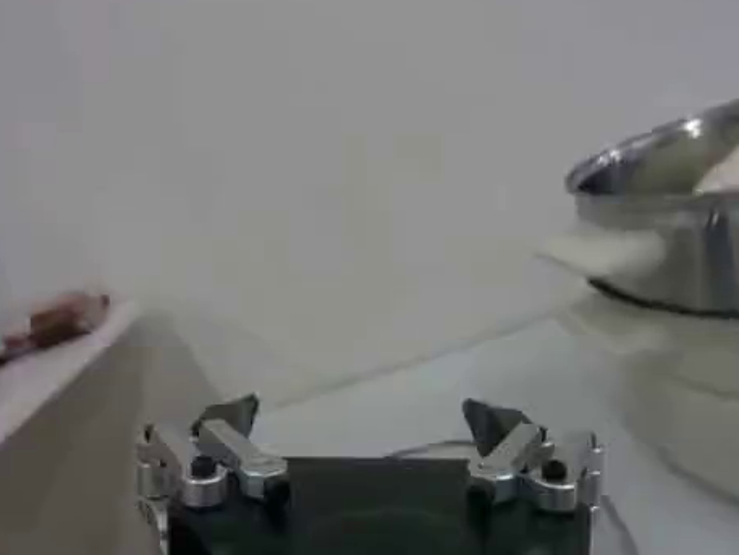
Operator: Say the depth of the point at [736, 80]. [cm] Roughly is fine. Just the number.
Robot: 63
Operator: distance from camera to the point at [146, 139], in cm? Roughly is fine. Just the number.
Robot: 63
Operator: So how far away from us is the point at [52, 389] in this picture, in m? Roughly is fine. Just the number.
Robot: 0.46
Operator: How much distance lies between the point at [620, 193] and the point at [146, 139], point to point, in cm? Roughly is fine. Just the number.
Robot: 52
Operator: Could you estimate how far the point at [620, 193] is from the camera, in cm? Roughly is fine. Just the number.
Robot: 46
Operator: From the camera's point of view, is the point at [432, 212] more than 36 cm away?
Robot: Yes.
